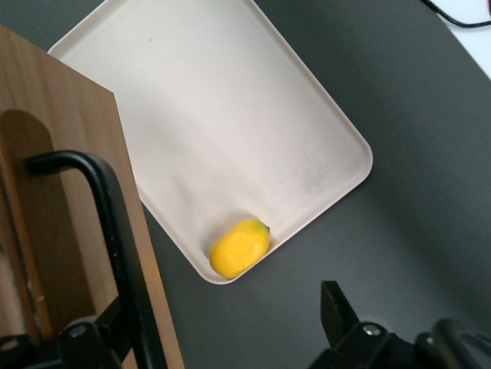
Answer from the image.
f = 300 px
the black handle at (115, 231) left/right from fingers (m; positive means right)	-0.040
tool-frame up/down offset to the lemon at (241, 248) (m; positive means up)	-0.044
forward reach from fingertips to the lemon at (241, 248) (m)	0.184
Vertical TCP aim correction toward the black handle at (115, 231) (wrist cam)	up
